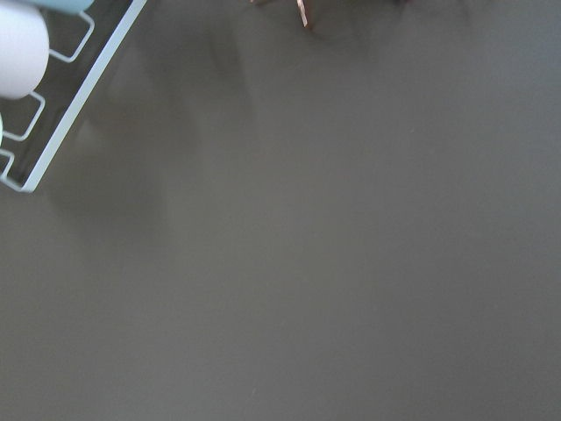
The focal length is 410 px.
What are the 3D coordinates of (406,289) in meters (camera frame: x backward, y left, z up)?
(-0.334, -0.102, -0.063)

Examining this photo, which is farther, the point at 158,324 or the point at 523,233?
the point at 158,324

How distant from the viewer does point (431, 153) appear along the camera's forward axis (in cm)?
33.9

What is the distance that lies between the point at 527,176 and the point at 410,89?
0.387ft

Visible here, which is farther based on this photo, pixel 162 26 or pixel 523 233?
pixel 162 26

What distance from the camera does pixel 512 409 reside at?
1.044 ft

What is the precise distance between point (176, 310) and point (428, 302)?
21.2cm

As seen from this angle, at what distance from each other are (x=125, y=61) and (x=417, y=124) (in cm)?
26.7

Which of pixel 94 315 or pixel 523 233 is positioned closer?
pixel 523 233

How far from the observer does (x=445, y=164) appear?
33.7 cm

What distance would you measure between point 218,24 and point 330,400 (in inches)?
13.34

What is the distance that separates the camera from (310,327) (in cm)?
34.0

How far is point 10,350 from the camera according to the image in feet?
1.210

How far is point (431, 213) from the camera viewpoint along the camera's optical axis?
1.100 feet

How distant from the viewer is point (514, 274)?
0.325 meters

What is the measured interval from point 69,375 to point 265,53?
0.334m

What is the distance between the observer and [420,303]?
0.332 m

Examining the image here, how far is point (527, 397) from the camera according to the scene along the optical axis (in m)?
0.318

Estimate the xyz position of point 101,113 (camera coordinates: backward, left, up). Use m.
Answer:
(-0.374, 0.165, 0.091)

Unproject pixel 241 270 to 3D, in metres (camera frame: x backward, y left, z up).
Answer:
(-0.350, 0.034, -0.049)

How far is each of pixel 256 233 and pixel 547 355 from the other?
9.87 inches
